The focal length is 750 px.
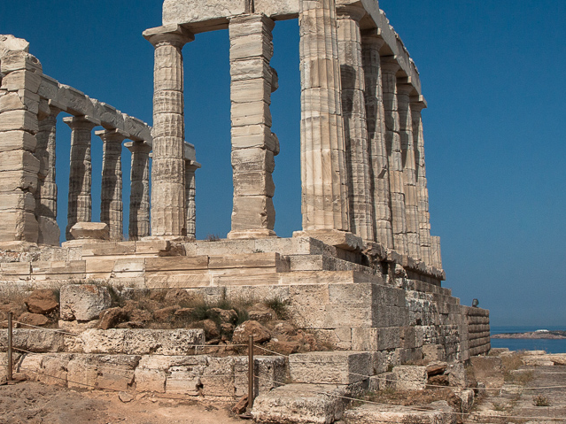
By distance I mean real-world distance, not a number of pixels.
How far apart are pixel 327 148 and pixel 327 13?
320 centimetres

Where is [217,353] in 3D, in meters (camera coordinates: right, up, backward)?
(-0.88, -1.90, -10.12)

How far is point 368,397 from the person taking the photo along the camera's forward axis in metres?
10.1

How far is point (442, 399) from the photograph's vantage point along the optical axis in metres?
10.3

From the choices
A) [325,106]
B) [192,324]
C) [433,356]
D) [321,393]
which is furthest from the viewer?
[325,106]

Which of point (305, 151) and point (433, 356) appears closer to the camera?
point (433, 356)

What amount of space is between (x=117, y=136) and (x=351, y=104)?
11.1 meters

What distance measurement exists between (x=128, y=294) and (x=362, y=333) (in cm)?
402

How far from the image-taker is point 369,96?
887 inches

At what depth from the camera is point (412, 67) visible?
2722 cm

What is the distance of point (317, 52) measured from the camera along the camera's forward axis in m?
17.7

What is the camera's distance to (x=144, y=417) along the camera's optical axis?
29.2ft

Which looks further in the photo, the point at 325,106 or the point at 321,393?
the point at 325,106

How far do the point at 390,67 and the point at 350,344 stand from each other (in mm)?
14758

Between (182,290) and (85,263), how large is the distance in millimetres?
4404

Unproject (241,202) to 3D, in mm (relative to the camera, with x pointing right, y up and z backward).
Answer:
(-998, 235, -17946)

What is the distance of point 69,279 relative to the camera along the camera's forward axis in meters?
15.8

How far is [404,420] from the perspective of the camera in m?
8.72

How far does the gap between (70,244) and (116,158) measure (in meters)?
11.7

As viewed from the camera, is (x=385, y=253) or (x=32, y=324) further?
(x=385, y=253)

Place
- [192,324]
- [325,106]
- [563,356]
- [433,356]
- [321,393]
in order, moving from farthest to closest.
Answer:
[563,356]
[325,106]
[433,356]
[192,324]
[321,393]

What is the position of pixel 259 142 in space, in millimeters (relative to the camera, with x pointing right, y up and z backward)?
(-556, 1650, -17959)

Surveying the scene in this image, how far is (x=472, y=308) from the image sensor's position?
2629cm
